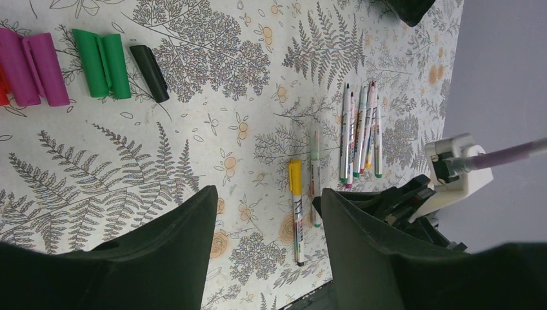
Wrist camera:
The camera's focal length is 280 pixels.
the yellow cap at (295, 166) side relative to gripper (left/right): right
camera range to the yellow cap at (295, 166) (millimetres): 316
